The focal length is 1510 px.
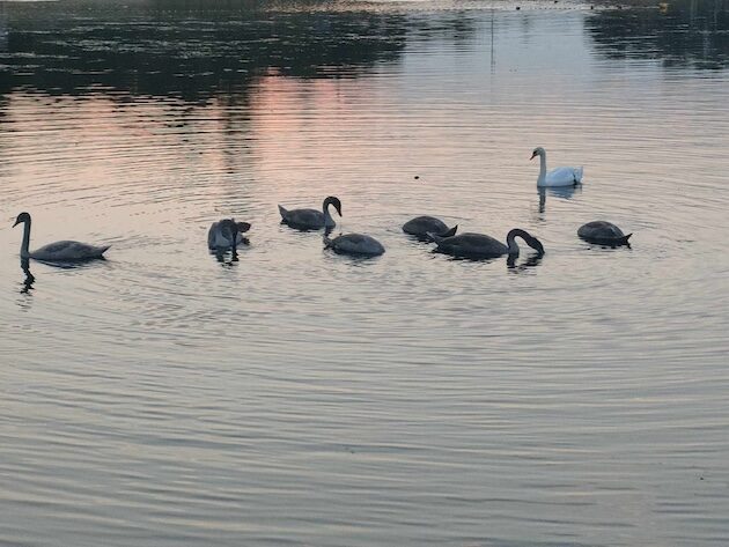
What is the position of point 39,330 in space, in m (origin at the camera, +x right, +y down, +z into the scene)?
(-4.28, 0.75, 19.95)

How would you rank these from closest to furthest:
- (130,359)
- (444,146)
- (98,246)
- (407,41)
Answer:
(130,359), (98,246), (444,146), (407,41)

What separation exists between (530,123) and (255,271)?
20.3 meters

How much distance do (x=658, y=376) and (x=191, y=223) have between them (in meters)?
11.9

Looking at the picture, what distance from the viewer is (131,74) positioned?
5688 cm

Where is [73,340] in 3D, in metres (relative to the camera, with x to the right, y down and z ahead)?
(-3.73, 0.86, 19.39)

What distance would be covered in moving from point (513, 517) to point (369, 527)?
1259 millimetres

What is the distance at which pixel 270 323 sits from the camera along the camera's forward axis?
66.2ft

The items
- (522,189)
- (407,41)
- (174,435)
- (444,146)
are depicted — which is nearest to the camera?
(174,435)

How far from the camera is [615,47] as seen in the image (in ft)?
225

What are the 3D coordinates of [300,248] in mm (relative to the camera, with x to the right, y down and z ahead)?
(-1077, -427, 25344)

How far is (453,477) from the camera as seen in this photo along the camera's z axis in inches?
555

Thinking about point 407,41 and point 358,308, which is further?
point 407,41

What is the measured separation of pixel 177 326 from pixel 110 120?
24.8 meters

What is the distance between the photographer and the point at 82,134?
1598 inches

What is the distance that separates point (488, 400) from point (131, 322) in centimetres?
592

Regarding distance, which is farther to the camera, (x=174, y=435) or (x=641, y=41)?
(x=641, y=41)

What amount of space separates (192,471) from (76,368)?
4301 millimetres

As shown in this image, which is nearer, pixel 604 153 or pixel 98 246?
pixel 98 246

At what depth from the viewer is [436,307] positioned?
826 inches

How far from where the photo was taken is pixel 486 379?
17406 mm

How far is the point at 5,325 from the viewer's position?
2031cm

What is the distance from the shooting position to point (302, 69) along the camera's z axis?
59.5m
